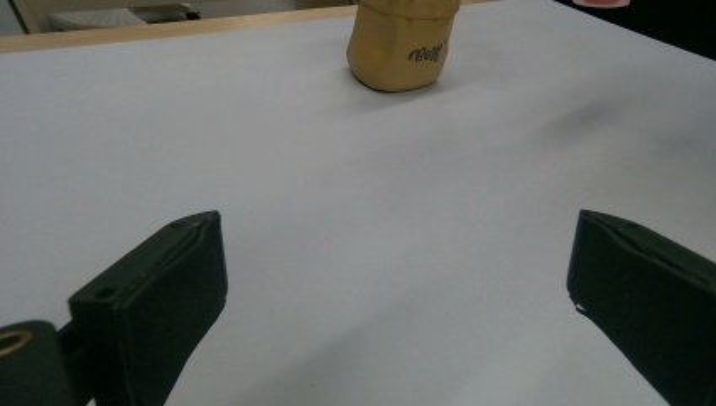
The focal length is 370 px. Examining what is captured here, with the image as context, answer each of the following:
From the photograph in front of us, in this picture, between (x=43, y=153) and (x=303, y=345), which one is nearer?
(x=303, y=345)

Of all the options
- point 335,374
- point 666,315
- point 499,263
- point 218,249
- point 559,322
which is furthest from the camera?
point 499,263

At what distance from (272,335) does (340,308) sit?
0.099 ft

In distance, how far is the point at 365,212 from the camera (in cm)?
20.2

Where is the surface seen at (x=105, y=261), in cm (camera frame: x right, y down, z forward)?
(-11.2, 2.6, 16.2)

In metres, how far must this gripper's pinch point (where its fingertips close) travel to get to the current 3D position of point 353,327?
0.060

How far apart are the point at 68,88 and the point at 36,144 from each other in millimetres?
68

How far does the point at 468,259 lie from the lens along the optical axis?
187 mm

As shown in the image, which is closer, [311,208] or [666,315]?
[666,315]

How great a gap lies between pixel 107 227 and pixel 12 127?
0.115 metres

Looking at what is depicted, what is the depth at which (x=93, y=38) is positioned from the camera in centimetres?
36.2

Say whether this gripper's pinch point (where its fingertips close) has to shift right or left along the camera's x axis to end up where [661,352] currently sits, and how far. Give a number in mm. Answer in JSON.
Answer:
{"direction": "right", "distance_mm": 47}

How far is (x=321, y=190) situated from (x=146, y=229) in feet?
0.299

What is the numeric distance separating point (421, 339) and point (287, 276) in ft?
0.212

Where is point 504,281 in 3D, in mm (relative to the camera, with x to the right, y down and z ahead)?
(71, 38, 179)

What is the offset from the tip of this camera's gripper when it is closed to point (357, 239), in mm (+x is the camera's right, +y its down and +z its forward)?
(-10, 11, 74)

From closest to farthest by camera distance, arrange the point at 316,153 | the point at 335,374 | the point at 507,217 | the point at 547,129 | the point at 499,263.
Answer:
1. the point at 335,374
2. the point at 499,263
3. the point at 507,217
4. the point at 316,153
5. the point at 547,129

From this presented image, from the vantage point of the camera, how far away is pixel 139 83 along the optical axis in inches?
10.74

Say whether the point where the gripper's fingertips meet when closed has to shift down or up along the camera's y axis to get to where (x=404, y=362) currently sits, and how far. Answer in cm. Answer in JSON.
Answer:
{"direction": "down", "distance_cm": 5.6}

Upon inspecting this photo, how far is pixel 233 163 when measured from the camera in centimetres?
22.0

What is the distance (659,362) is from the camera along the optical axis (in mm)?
68

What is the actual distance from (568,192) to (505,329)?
122 mm

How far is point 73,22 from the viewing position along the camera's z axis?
4.762 ft

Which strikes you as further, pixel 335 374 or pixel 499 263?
pixel 499 263

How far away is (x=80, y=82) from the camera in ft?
0.872

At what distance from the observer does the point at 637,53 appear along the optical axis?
18.05 inches

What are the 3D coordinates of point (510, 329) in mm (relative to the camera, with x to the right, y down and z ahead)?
(67, 55, 160)
